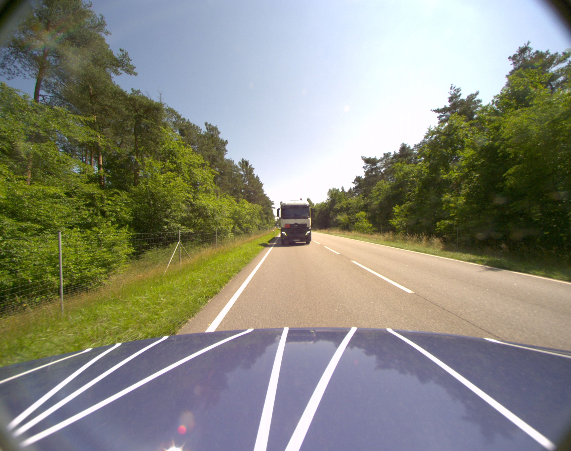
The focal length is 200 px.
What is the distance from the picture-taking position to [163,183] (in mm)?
13892

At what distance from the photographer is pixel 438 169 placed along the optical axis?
20.6m

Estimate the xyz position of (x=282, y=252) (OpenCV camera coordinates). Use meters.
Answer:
(-0.25, 1.55, 12.50)

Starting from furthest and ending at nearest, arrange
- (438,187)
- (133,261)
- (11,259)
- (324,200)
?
(324,200) > (438,187) > (133,261) > (11,259)

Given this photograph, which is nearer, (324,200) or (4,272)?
(4,272)

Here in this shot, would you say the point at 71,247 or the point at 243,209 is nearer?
the point at 71,247

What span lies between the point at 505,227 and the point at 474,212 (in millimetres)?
2192

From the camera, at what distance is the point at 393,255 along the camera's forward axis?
987 centimetres

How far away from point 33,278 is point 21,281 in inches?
11.2

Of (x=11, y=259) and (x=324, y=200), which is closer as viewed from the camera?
(x=11, y=259)

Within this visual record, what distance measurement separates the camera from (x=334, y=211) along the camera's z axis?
195 ft

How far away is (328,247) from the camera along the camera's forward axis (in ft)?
46.2

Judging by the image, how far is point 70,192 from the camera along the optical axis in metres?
9.74

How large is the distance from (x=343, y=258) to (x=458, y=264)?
4.34 meters

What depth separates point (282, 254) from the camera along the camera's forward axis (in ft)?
38.6

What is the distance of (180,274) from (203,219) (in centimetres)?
1352

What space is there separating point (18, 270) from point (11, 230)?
129cm

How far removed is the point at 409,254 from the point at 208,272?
31.0 ft

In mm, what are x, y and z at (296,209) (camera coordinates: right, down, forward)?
(855, -1548, 17164)

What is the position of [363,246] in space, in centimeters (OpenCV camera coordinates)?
(561, 133, 1458)

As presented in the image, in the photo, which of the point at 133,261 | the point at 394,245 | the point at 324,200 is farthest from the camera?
the point at 324,200

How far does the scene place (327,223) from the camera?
229ft

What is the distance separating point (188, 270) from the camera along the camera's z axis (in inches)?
296
